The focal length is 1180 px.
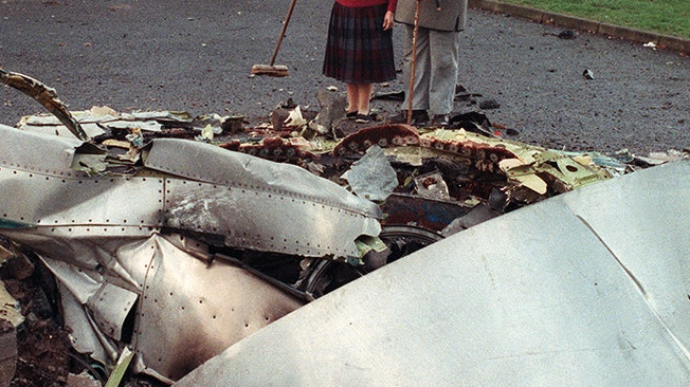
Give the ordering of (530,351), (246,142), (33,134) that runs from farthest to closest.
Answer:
1. (246,142)
2. (33,134)
3. (530,351)

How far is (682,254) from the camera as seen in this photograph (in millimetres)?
4620

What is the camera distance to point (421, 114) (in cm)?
934

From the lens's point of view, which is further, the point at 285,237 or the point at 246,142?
the point at 246,142

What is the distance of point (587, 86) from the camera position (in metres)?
11.3

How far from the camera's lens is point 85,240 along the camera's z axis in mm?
4538

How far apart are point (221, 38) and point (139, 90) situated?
126 inches

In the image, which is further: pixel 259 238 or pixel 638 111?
pixel 638 111

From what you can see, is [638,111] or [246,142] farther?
[638,111]

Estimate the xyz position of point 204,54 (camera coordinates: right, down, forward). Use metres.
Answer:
(-1.46, -1.45, 12.24)

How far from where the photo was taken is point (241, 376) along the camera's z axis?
3.88 meters

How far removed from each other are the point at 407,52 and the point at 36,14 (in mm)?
6950

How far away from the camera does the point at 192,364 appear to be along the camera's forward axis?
14.5ft

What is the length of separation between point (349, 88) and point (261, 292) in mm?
5224

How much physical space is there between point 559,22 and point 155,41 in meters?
5.32

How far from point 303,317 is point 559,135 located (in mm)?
5490

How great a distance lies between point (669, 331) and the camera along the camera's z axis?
445cm

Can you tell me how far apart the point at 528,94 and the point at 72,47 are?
193 inches

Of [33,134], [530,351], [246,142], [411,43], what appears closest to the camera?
[530,351]

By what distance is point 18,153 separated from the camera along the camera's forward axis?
4.59 m

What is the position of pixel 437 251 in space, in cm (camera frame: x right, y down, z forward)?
(31, 19, 401)

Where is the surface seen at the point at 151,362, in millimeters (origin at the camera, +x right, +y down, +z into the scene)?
(-729, 636, 4458)

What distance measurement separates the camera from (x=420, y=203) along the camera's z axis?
563cm
